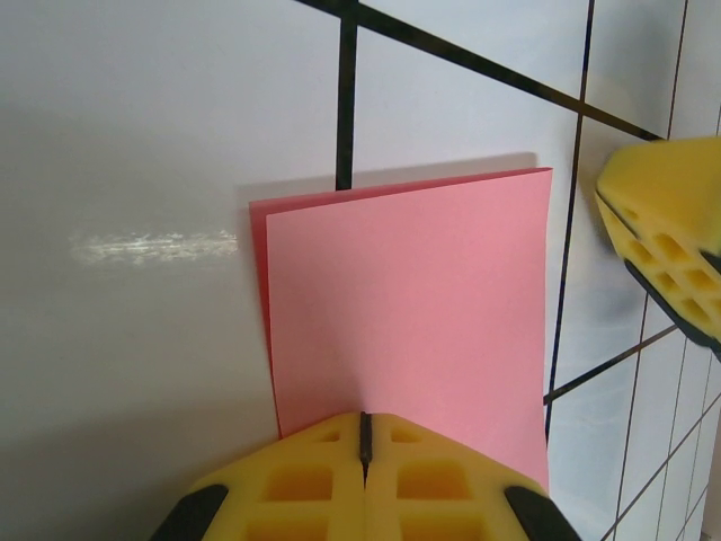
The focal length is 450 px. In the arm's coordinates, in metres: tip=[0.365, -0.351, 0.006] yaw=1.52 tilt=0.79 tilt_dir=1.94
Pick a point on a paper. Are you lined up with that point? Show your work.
Paper: at (411, 306)
Where the gripper would land, going straight down: (357, 430)
Offset right in the image ≈ 0.016 m
Offset up in the image ≈ 0.025 m
Image right, in the arm's axes = (cos(yaw), sin(yaw)) = (cos(1.52), sin(1.52)) = (0.051, 0.999)
Image up, in the arm's axes = (-sin(yaw), cos(yaw)) = (-0.999, 0.051)
Move = offset right × image right + offset up × image up = 0.016 × (0.051, 0.999) + 0.025 × (-0.999, 0.051) = (-0.024, 0.017) m
New position = tip + move = (0.365, -0.351) + (-0.024, 0.017) = (0.341, -0.334) m
Distance to move = √((-0.024)² + 0.017²) = 0.029 m
Lined up (within 0.02 m)? 0.029 ≥ 0.02, so no
